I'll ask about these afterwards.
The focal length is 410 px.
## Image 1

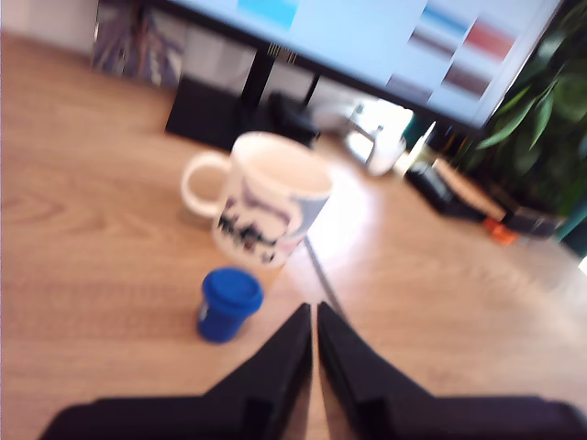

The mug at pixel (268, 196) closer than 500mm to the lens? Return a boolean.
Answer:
true
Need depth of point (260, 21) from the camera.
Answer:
429mm
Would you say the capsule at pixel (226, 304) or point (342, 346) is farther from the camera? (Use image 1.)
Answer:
the capsule at pixel (226, 304)
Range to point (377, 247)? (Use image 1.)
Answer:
437mm
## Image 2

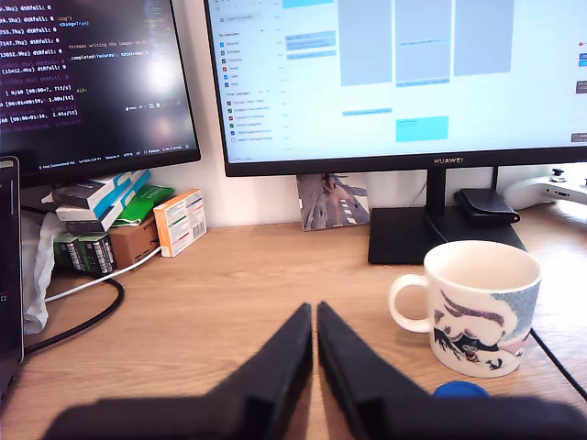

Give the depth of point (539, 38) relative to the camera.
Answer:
422mm
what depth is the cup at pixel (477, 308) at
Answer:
297mm
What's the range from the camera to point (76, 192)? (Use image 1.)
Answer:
318mm
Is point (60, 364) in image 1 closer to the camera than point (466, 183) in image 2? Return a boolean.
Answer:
true
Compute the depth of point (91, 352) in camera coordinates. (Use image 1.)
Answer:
224mm
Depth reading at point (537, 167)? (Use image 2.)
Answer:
605mm
